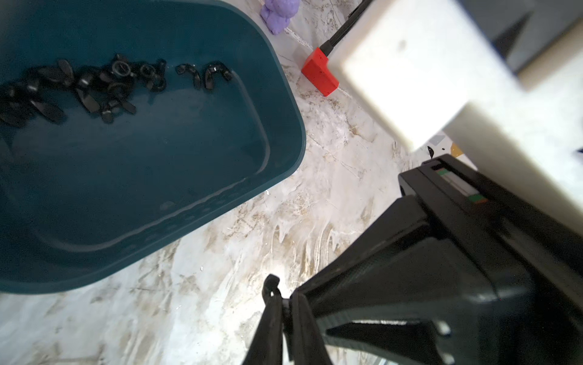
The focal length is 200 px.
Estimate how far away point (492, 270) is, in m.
0.059
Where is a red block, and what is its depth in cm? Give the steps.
Position in the image: (314, 70)
Opposite edges: (308, 57), (336, 88)
Size in pixels = sqrt((336 - 308)^2 + (88 - 57)^2) = 42 px
Actual size: about 5.9 cm
Distance from the camera = focal length * actual size / size in pixels = 200 * 5.9 / 42 = 28.1 cm
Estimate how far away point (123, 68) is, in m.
0.179
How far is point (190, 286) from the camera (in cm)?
19.8
